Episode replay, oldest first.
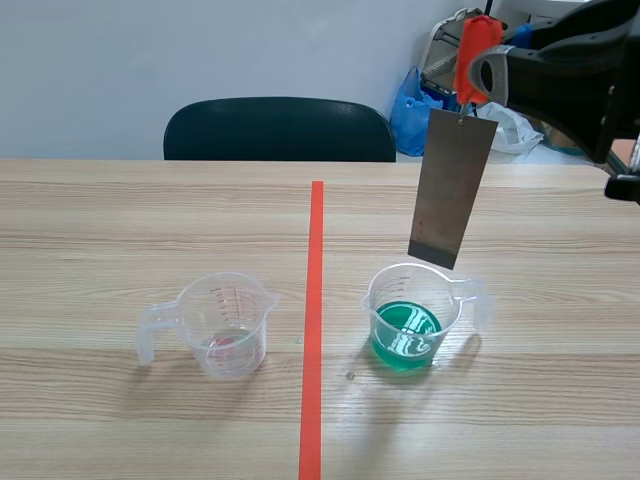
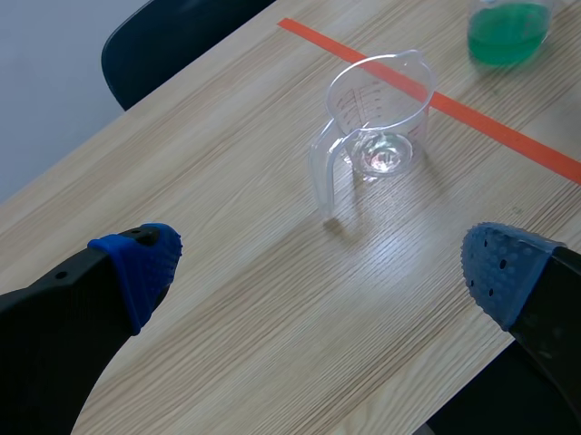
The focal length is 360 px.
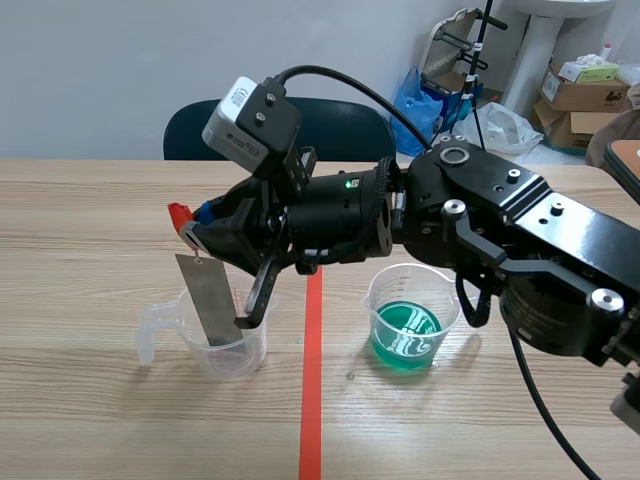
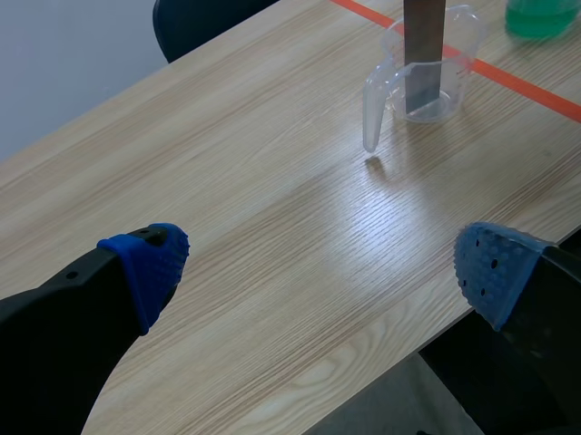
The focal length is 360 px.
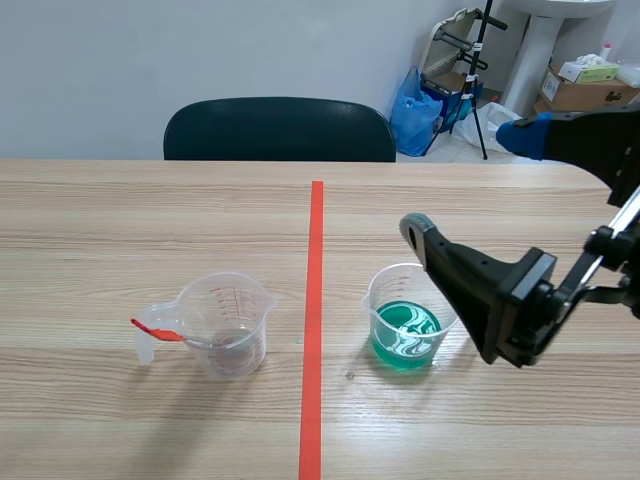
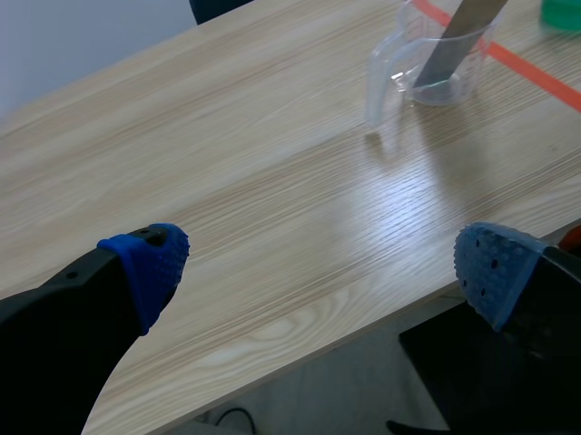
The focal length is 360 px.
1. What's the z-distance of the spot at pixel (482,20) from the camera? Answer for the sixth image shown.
0.294m
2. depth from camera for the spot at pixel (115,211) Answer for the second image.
0.465m
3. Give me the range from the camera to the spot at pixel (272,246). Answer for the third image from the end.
0.359m
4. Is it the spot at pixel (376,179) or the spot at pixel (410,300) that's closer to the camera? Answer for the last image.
the spot at pixel (410,300)
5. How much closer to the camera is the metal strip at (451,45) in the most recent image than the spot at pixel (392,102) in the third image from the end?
0.089m
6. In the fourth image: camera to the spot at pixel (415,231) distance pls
0.329m
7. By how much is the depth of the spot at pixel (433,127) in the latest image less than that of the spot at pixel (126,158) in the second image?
0.148m
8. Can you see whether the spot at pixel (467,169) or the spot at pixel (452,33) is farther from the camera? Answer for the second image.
the spot at pixel (452,33)
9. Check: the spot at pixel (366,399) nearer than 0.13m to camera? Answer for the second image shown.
no
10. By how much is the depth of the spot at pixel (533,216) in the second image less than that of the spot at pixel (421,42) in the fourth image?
0.046m
